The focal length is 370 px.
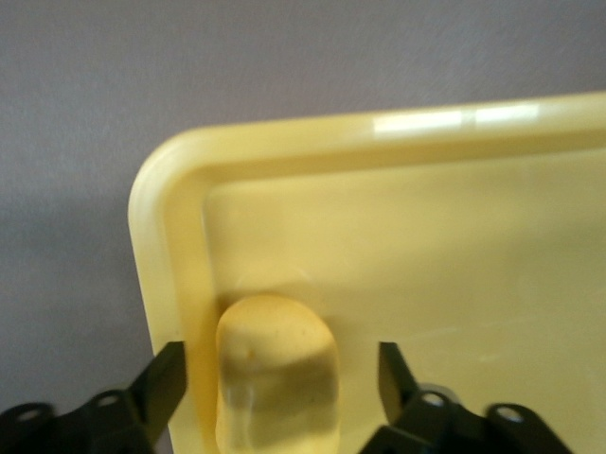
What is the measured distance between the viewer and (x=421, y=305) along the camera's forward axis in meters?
0.198

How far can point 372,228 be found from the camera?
7.48 inches

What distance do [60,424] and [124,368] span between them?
0.319 feet

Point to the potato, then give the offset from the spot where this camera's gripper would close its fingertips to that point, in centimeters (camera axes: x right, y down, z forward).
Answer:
(276, 371), offset (-0.3, 0.1, 0.1)

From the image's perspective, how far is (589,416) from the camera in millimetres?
210

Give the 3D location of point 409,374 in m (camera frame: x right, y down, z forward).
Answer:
(0.035, 0.049, 0.125)

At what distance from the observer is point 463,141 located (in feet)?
0.553

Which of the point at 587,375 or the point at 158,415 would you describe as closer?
the point at 158,415

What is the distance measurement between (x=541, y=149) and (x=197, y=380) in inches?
8.25

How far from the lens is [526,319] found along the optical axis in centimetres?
20.1

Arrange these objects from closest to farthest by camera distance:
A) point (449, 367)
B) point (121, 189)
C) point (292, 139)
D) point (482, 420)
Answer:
point (482, 420) → point (292, 139) → point (121, 189) → point (449, 367)

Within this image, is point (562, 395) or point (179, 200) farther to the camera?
point (562, 395)

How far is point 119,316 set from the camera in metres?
0.190

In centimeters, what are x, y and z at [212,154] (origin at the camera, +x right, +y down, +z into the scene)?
(-4.0, -3.3, 15.7)

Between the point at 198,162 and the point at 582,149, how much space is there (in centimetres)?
19.0

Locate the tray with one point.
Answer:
(398, 138)

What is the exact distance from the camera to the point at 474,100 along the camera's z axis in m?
0.177

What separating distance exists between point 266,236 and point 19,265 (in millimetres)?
126

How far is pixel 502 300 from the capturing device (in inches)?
7.81
